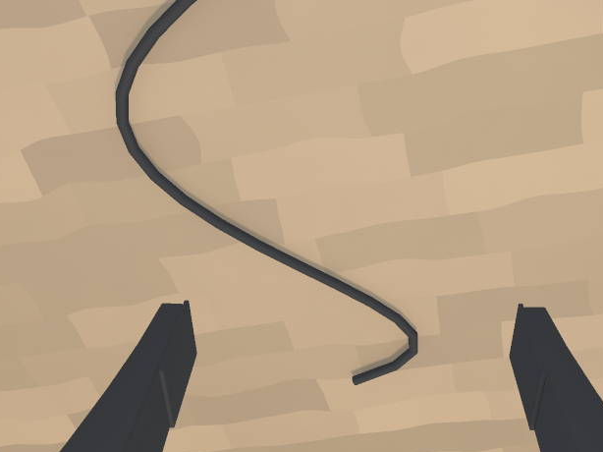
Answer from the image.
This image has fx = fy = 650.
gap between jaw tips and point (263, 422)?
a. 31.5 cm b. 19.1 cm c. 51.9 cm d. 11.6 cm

b

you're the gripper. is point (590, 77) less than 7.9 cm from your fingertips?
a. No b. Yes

a

